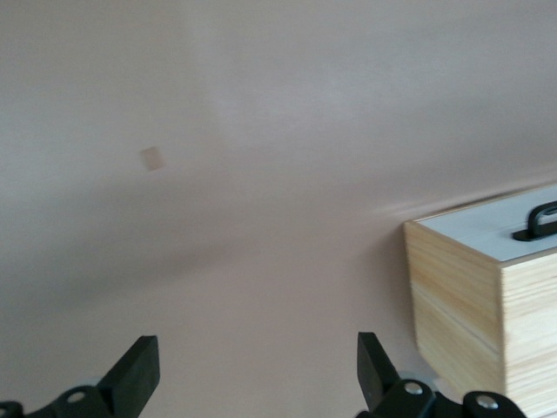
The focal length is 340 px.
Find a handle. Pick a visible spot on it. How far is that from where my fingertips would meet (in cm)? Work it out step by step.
Where the fingertips would meet: pixel (260, 340), depth ≈ 16.4 cm
Handle: pixel (536, 223), depth ≈ 40.7 cm
Ahead = object depth - fingertip depth = 40.7 - 16.4 = 24.3 cm
Right of the fingertips ≈ 32.1 cm
Down from the fingertips ≈ -4.9 cm
Distance = √(ahead² + right² + down²) = √(24.3² + 32.1² + (-4.9)²) = 40.6 cm
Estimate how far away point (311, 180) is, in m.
0.51
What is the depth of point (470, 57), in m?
0.51
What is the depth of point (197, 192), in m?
0.48
